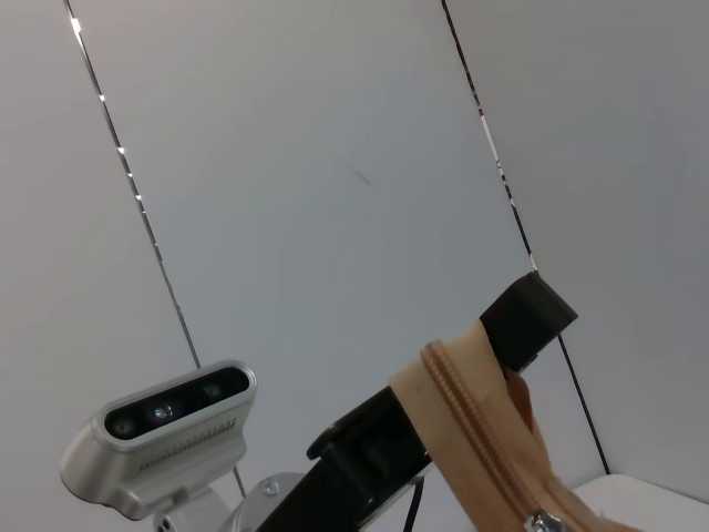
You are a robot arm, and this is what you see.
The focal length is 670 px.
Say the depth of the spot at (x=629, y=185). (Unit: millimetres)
646
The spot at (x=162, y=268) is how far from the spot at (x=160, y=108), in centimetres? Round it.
17
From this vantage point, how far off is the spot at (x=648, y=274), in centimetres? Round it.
66
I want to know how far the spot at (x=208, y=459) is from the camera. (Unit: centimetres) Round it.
28
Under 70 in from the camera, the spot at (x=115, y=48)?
Yes.
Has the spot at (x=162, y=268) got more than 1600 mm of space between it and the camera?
No.
